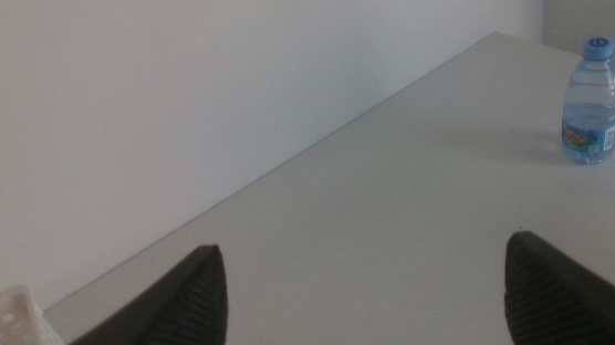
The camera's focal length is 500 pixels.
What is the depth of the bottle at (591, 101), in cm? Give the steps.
Physical size ≈ 15.9 cm
Opposite edges: (587, 163), (596, 37)
Size in pixels = √((596 − 587)² + (163 − 37)²) = 126 px
Depth = focal length × physical size / size in pixels = 500 × 15.9 / 126 = 63.1 cm
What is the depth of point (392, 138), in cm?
77.3
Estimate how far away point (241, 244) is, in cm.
66.9
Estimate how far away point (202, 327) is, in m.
0.100
